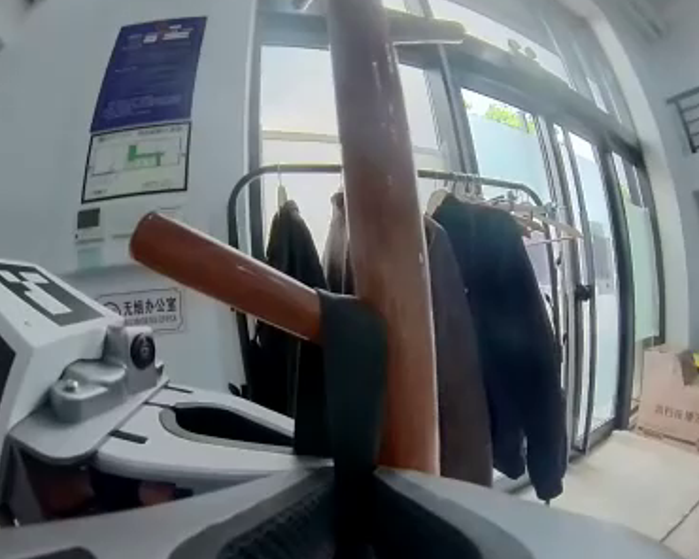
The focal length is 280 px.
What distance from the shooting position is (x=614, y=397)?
1701mm

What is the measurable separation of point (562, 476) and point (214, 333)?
0.887 metres

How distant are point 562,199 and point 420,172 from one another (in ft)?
4.385

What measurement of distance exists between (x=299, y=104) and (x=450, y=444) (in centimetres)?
136.0

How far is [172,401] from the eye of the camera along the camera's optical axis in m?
0.125

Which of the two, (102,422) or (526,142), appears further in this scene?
(526,142)

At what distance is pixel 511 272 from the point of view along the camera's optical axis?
1.872ft

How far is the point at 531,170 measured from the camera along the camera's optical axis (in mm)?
1544

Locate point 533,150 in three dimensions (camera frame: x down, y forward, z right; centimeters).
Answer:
(-85.0, 157.7, 113.1)

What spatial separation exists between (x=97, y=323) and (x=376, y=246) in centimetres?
14.2

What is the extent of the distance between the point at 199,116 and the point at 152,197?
0.851 feet

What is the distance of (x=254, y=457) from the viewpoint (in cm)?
9.3

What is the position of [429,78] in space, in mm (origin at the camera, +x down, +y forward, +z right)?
(-1097, 1398, 416)

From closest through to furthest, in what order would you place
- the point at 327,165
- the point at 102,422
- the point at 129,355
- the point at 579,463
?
the point at 102,422, the point at 129,355, the point at 327,165, the point at 579,463

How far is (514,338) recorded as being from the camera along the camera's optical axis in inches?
21.13

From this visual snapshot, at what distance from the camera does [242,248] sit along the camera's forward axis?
26.91 inches

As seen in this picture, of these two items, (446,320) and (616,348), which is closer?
(446,320)

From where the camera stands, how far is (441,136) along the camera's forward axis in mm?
1369

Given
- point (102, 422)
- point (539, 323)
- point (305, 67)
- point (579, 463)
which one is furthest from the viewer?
point (579, 463)

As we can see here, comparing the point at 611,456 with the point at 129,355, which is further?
the point at 611,456

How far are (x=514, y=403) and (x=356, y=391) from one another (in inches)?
23.41

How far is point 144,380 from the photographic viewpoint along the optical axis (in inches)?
4.93

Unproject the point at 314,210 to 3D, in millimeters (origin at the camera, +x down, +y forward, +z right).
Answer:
(-190, 786, -95)
